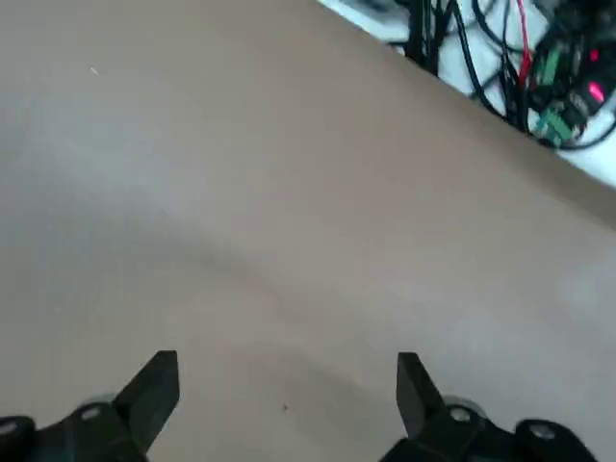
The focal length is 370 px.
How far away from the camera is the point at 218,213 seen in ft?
0.971

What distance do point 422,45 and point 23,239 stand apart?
35.3 centimetres

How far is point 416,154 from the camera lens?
0.312 meters

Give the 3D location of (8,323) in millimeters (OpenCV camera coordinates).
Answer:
(-228, 66, 280)

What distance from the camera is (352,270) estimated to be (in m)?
0.304

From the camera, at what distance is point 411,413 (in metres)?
0.117

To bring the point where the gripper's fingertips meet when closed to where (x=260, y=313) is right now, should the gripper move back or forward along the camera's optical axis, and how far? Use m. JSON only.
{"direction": "forward", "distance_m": 0.140}

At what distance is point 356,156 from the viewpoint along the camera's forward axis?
30.7 cm

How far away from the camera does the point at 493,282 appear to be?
12.33 inches

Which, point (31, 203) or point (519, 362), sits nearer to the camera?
point (31, 203)

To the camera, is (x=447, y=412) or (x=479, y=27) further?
(x=479, y=27)

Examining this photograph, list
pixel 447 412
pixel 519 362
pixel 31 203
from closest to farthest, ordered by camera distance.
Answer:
pixel 447 412, pixel 31 203, pixel 519 362

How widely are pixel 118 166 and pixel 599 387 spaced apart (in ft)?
1.438

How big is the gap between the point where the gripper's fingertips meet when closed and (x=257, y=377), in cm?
15.4

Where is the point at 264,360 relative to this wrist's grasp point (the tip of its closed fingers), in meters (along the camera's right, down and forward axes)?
(-0.028, 0.048, 0.139)

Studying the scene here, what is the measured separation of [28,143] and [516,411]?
448 mm

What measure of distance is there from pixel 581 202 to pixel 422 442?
331mm

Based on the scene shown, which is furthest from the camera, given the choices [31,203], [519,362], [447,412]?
[519,362]

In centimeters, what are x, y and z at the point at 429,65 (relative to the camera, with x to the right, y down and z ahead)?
(10.1, -14.3, 31.1)

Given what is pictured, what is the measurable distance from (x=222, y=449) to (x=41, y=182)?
9.85 inches

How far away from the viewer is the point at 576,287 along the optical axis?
0.319 meters

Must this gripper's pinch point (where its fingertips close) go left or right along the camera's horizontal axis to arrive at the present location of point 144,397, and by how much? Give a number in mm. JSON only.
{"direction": "left", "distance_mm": 42}

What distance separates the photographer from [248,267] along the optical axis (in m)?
0.297

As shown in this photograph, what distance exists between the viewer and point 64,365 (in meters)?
0.282

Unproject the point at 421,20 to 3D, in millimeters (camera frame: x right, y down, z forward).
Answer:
(93, -180, 308)

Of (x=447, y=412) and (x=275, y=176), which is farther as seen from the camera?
(x=275, y=176)

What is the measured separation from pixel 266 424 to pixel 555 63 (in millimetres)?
379
